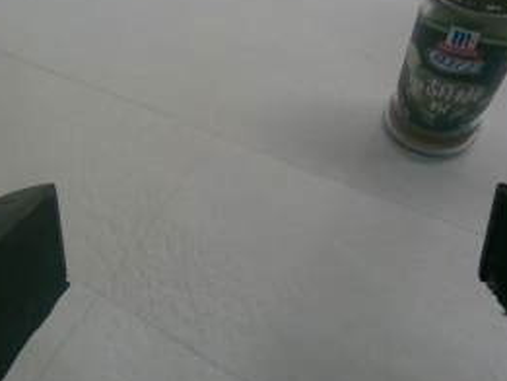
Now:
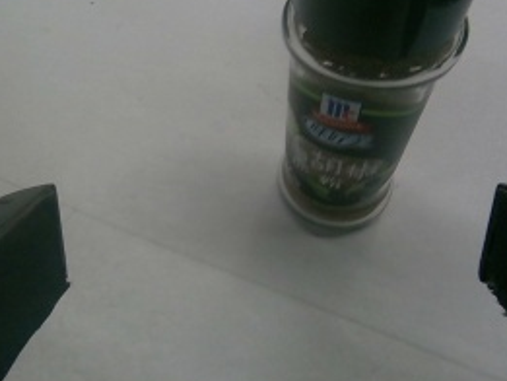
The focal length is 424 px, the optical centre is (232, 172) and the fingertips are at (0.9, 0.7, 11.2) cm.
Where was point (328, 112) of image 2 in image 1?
[452, 42]
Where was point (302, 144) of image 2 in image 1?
[419, 76]
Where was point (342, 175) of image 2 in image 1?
[450, 100]
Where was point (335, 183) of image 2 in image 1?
[442, 108]
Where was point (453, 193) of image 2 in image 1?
out of view
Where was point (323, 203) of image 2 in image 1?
[428, 129]
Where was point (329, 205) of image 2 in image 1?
[433, 131]
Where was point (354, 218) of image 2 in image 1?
[449, 147]
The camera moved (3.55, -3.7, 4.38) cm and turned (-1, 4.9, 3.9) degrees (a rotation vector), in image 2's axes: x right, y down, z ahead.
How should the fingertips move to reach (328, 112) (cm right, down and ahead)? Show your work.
Match in image 1: (452, 42)
Lens distortion: small
With the camera's turn undone = (452, 42) rotated by (1, -4.9, -3.9) degrees = (400, 26)
Parallax in y = 26 - 112 = -86 px
Pixels from centre = 26 - 172 = -146 px
Depth = (focal length × move down - pixels from centre × move ahead) / parallax = (424 × (-3.7) - (-146) × 4.38) / (-86) = (-1568.8 - (-639.48)) / (-86) = -929.32 / (-86) = 10.8 cm
Right of the camera = (x - centre x) × depth / focal length = (328 - 232) × 10.8 / 424 = 2.4 cm
Down from the camera = (y - centre y) × depth / focal length = (112 - 172) × 10.8 / 424 = -1.5 cm
Offset = (right, down, depth) - fingertips = (2.4, -1.5, 10.8) - (0.9, 0.7, 11.2) = (1.5, -2.2, -0.4) cm
Between the fingers? no
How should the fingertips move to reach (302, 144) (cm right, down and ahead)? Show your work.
Match in image 1: (419, 76)
Lens distortion: small
With the camera's turn undone = (419, 76) rotated by (1, -4.9, -3.9) degrees = (371, 60)
Parallax in y = 60 - 144 = -84 px
Pixels from centre = 60 - 172 = -112 px
Depth = (focal length × move down - pixels from centre × move ahead) / parallax = (424 × (-3.7) - (-112) × 4.38) / (-84) = (-1568.8 - (-490.56)) / (-84) = -1078.24 / (-84) = 12.8 cm
Right of the camera = (x - centre x) × depth / focal length = (302 - 232) × 12.8 / 424 = 2.1 cm
Down from the camera = (y - centre y) × depth / focal length = (144 - 172) × 12.8 / 424 = -0.8 cm
Offset = (right, down, depth) - fingertips = (2.1, -0.8, 12.8) - (0.9, 0.7, 11.2) = (1.2, -1.5, 1.6) cm
Between the fingers? no
